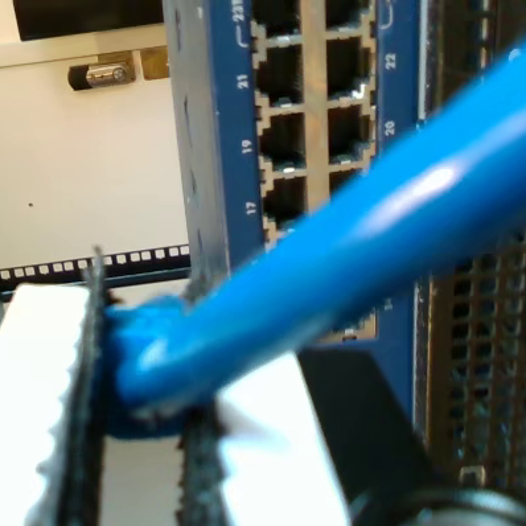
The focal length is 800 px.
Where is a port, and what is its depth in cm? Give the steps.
Location: (279, 73)
Edge pixels: (277, 48), (279, 105)
Apparent size = √((279 − 277)² + (105 − 48)²) = 57 px
Real size ≈ 1.2 cm
Depth = focal length × real size / apparent size = 800 × 1.2 / 57 = 16.8 cm
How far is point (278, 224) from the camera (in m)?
0.189
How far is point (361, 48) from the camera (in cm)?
17.0
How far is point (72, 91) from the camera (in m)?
2.547
